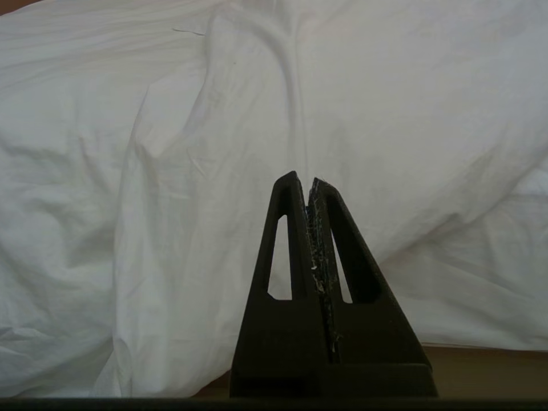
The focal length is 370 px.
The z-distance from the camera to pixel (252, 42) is 39 cm.
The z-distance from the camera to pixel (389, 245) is 33 cm.
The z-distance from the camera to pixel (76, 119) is 40 cm.
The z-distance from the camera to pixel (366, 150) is 32 cm.
